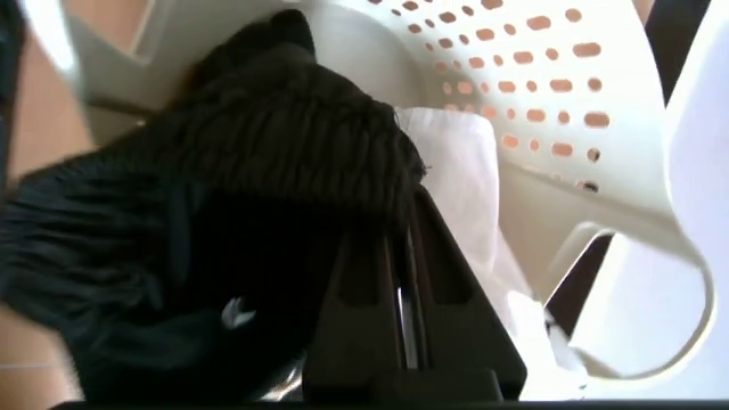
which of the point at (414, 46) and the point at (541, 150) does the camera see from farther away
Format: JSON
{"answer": "point at (414, 46)"}
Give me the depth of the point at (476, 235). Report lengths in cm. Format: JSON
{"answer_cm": 35.0}
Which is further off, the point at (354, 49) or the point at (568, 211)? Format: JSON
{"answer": "point at (354, 49)"}
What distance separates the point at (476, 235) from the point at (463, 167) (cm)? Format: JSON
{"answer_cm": 8.5}
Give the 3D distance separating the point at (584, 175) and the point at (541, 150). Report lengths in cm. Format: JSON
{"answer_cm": 5.4}
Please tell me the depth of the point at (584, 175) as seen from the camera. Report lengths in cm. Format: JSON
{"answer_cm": 37.6}
